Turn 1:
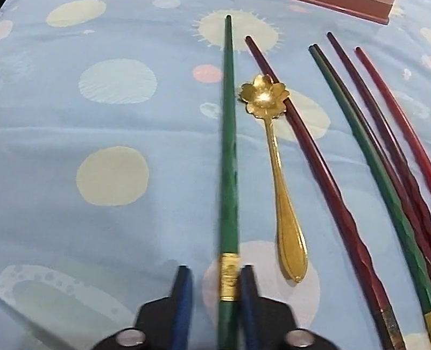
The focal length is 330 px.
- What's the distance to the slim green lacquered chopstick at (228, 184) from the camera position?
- The range from the camera to the slim green lacquered chopstick at (228, 184) is 15.5 centimeters.
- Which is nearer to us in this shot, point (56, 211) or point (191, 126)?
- Of point (56, 211) and point (191, 126), the one in front from the camera's view is point (56, 211).
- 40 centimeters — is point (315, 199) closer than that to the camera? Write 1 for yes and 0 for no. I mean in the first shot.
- 1
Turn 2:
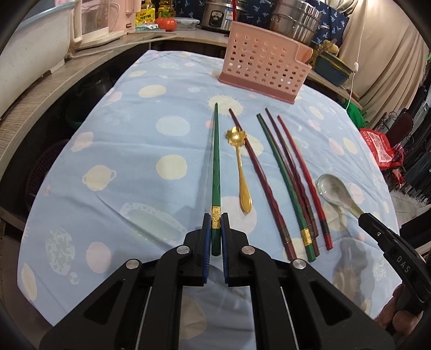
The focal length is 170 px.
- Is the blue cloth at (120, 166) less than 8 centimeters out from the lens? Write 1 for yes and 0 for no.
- 0
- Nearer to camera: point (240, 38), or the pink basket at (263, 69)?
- Looking at point (240, 38) and the pink basket at (263, 69), the camera sits closer to point (240, 38).
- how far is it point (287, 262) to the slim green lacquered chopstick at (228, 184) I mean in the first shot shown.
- As the crow flies, point (287, 262) to the slim green lacquered chopstick at (228, 184) is 4.6 centimeters.
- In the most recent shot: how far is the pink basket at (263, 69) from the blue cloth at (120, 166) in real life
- The Euclidean distance from the blue cloth at (120, 166) to the pink basket at (263, 69) measures 31.7 centimeters.
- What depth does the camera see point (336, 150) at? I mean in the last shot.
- Seen from the camera, point (336, 150) lies at a depth of 27.2 centimeters.
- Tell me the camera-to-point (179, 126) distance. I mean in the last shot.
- The z-distance from the camera to point (179, 126) is 22.1 centimeters.
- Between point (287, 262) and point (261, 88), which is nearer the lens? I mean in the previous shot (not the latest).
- Of point (261, 88) and point (287, 262), the lower depth value goes to point (287, 262).
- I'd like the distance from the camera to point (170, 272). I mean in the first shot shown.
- Seen from the camera, point (170, 272) lies at a depth of 12.8 centimeters.
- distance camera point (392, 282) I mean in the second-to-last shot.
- The camera is separated from point (392, 282) by 13.4 centimeters.
